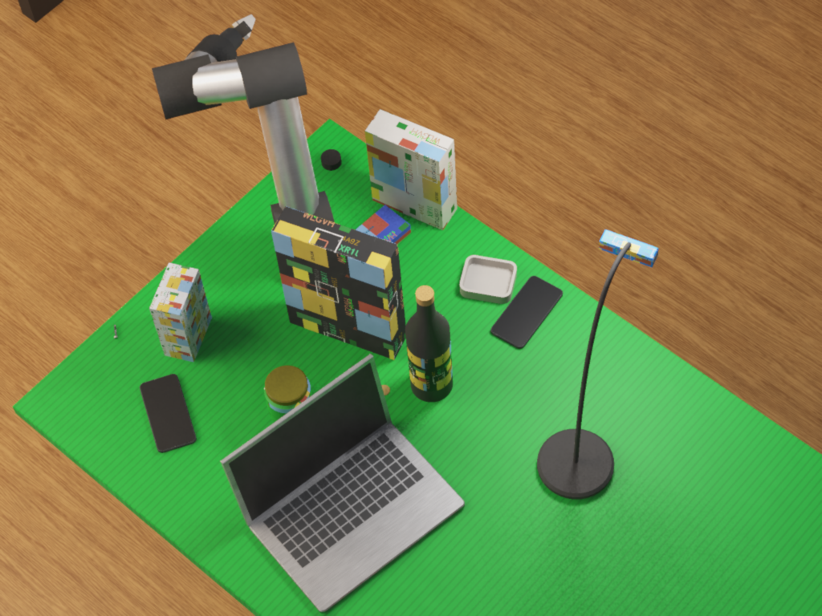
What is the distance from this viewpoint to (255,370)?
3.239 metres

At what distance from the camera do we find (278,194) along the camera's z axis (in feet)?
10.519

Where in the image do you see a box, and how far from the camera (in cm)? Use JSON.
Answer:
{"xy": [340, 281], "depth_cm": 307.9}

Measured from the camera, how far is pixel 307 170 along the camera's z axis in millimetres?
3169

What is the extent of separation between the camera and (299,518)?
3.065m

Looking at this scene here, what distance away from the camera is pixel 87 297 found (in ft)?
14.194

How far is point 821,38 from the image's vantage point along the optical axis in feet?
15.226

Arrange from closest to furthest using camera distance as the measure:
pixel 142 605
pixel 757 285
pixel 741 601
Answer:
pixel 741 601 → pixel 142 605 → pixel 757 285

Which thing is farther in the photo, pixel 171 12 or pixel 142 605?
pixel 171 12

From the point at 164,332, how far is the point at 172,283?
9.5cm

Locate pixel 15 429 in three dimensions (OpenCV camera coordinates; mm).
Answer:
(-910, 280, 4144)

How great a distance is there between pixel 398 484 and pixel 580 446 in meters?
0.321

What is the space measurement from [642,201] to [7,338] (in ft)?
5.131

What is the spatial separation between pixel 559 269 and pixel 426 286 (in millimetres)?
1387

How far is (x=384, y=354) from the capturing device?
3234 mm

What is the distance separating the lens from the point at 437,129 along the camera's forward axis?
14.909 ft

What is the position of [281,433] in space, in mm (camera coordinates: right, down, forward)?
(-214, 207, 2970)
